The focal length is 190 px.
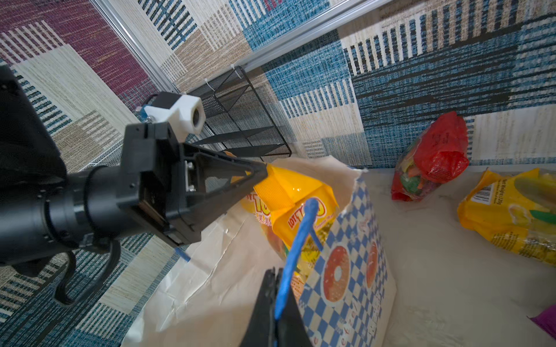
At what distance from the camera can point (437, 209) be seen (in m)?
0.407

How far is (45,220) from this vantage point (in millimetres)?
132

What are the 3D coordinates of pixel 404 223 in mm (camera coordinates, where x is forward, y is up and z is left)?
(419, -105, -278)

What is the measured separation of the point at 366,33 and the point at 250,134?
1.322 ft

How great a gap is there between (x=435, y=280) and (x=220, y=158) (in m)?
0.402

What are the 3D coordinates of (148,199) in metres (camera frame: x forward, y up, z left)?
(0.134, -0.018, 0.086)

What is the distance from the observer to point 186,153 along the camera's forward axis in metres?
0.177

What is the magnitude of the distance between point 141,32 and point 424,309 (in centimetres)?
97.4

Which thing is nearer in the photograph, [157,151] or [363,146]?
[157,151]

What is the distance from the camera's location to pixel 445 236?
0.368m

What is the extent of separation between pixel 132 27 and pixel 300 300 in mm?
871

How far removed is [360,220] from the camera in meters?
0.169

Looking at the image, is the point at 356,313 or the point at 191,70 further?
the point at 191,70

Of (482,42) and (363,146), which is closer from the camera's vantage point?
(482,42)

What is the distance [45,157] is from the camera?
13.5 cm

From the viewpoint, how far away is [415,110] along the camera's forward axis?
0.439 metres

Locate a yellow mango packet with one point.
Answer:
(288, 192)

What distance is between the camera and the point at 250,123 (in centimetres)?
70.2
